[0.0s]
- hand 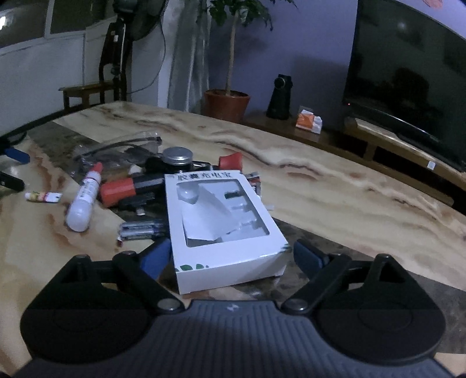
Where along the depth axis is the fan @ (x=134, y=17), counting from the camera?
32.6 inches
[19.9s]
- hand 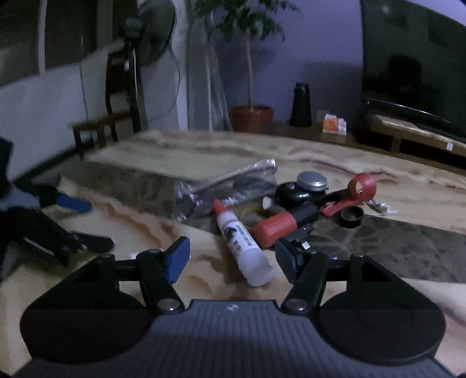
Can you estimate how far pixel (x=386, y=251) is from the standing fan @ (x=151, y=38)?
50.7 inches
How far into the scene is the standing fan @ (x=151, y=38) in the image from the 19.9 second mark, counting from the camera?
35.5 inches
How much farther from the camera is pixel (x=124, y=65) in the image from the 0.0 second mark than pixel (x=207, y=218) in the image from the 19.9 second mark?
31.2 inches
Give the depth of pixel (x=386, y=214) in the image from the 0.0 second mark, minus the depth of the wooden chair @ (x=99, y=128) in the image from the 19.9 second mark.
-32.5 inches
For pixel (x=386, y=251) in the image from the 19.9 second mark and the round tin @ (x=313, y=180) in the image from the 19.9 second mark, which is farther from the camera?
the round tin @ (x=313, y=180) in the image from the 19.9 second mark
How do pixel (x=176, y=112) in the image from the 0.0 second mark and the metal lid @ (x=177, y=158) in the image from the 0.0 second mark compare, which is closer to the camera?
the metal lid @ (x=177, y=158) in the image from the 0.0 second mark
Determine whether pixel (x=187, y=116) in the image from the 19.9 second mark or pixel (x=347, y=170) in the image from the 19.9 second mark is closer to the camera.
pixel (x=347, y=170) in the image from the 19.9 second mark
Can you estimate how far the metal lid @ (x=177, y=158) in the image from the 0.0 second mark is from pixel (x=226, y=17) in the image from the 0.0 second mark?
46.7 inches
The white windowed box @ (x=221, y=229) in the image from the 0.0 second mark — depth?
6.3 inches
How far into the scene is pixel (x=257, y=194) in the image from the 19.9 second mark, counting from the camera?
11.2 inches
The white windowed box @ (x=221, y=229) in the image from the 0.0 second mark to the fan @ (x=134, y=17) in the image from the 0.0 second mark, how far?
51.6 inches
